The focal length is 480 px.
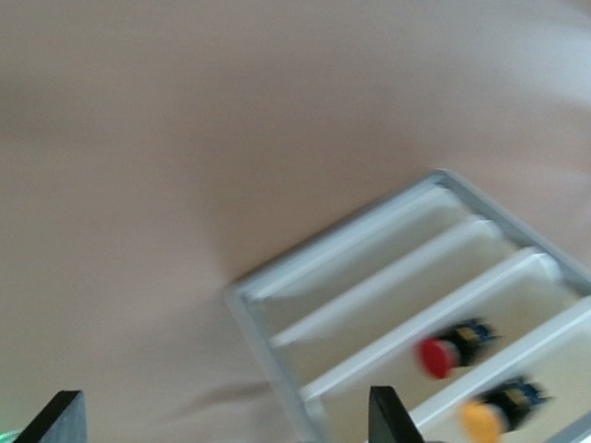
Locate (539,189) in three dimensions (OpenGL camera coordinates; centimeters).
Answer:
(34.7, 4.6, -71.3)

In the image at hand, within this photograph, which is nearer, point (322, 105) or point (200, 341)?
point (322, 105)

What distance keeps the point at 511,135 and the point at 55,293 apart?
0.537 m

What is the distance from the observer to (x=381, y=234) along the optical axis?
0.535 m

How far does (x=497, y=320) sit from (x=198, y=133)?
0.320m

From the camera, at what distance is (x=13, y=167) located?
33.5 cm

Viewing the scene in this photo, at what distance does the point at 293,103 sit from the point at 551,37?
304 millimetres

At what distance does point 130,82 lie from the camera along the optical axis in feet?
1.112

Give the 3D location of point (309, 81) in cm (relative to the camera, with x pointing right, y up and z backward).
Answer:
(1.1, 11.9, -41.1)

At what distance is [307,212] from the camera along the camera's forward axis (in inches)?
20.17

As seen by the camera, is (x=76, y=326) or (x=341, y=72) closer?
(x=341, y=72)

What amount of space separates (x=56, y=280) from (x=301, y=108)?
0.267 metres

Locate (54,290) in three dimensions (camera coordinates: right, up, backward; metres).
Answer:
(-0.219, -0.063, -0.422)

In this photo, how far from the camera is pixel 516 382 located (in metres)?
0.420

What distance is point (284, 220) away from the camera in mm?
504

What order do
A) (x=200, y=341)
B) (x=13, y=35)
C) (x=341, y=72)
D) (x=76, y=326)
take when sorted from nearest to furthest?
(x=13, y=35) < (x=341, y=72) < (x=76, y=326) < (x=200, y=341)

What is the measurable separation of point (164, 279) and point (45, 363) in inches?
5.97

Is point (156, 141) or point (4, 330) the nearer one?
point (156, 141)

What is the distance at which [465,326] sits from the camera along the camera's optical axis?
454mm

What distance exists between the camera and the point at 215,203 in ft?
1.466

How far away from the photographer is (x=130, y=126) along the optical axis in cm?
35.9

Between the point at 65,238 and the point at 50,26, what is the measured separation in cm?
17.5

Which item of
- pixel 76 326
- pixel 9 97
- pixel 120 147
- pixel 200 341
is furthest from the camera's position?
pixel 200 341
